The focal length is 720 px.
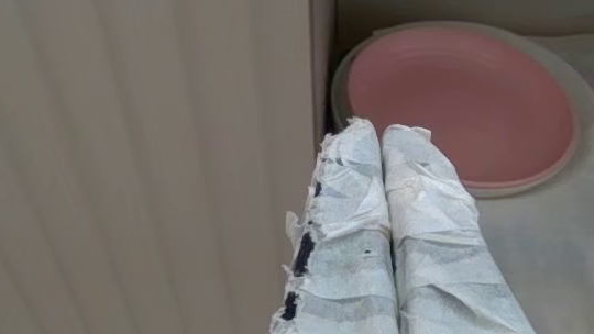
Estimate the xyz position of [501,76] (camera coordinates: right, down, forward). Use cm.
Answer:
(19.1, -8.5, 66.7)

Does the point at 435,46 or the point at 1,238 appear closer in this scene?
the point at 1,238

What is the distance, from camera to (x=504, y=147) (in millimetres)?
601

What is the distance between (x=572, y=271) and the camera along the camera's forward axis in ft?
1.841

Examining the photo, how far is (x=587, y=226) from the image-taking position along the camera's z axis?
1.825 ft

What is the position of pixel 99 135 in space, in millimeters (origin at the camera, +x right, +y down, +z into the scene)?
(-126, -20, 463)

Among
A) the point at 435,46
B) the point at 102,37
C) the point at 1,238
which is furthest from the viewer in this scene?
the point at 435,46

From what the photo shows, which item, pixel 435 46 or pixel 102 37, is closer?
pixel 102 37

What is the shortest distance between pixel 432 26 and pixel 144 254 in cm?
34.3

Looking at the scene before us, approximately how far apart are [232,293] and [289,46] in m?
0.245

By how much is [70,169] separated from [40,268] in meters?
0.123

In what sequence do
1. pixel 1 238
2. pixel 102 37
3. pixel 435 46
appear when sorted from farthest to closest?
1. pixel 435 46
2. pixel 1 238
3. pixel 102 37

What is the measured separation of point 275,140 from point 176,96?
0.221 feet

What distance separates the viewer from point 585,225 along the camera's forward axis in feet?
1.828

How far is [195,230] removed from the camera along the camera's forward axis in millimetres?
522

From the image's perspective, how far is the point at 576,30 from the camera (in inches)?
31.95

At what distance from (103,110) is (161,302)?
8.06 inches

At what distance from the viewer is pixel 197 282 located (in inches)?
22.37

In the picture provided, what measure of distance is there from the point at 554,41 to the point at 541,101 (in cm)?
18.2

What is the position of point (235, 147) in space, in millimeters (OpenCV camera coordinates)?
(-39, -12, 463)

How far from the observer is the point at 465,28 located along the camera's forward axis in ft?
2.285

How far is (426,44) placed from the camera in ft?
2.218
